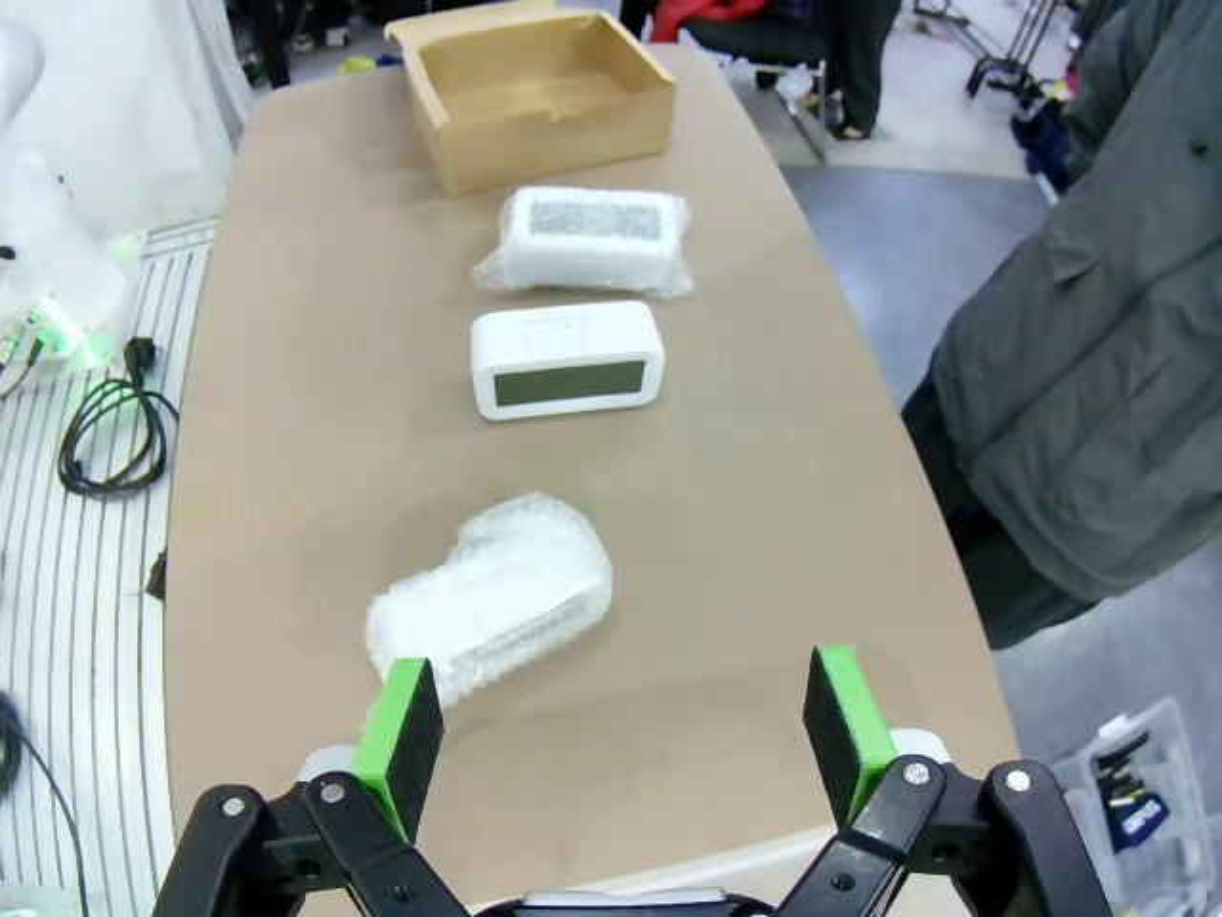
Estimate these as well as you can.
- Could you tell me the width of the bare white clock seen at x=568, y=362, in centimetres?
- around 8.1 cm
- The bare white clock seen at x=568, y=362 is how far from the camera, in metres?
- around 0.472 m
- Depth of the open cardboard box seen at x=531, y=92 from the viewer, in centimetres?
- around 73.1 cm
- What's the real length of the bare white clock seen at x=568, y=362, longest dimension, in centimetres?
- around 13.2 cm
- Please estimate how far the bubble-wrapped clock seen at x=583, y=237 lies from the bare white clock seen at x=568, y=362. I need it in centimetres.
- around 13.6 cm
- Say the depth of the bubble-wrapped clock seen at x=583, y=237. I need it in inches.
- around 21.4 in
